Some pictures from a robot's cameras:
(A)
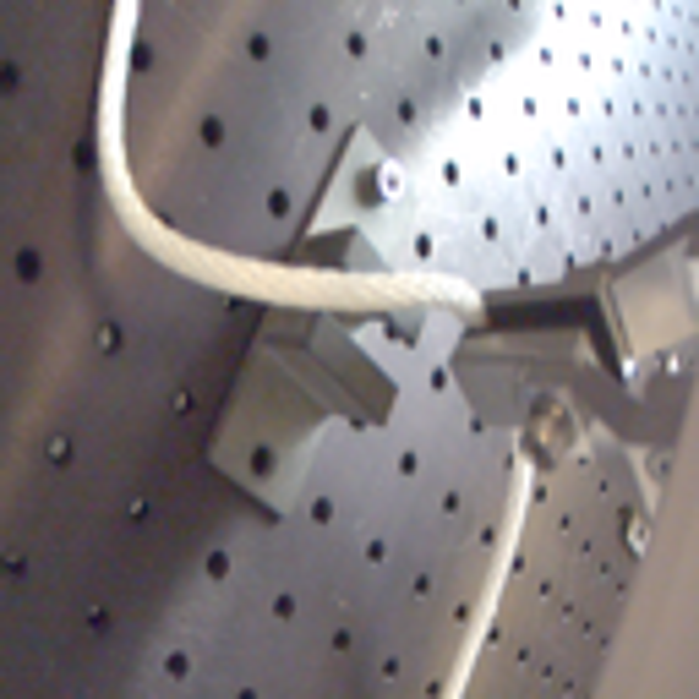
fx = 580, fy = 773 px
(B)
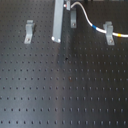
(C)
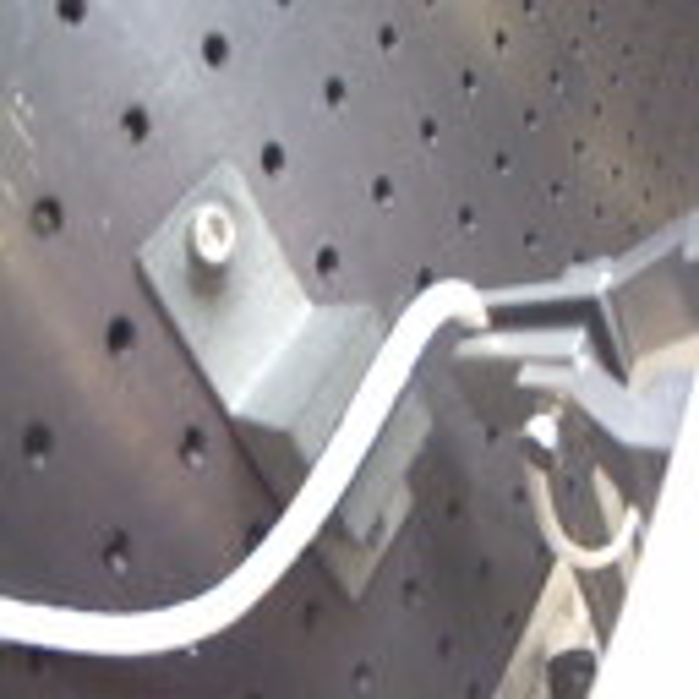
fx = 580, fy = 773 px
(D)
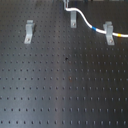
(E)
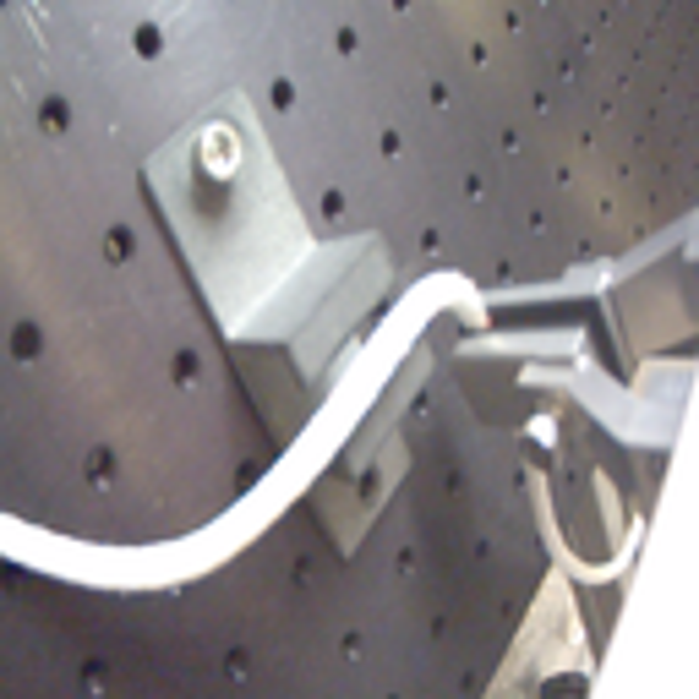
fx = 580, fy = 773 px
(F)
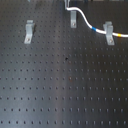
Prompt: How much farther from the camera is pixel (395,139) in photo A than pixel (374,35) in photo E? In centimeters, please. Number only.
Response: 3.1

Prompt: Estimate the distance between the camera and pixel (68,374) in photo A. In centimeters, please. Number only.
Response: 12.4

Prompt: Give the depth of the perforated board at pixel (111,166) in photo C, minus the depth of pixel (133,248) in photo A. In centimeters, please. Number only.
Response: -2.2

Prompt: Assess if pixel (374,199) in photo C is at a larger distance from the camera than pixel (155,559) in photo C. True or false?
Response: True

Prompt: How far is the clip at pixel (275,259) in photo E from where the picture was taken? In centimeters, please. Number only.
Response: 12.8

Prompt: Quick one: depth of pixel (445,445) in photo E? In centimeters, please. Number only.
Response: 16.7

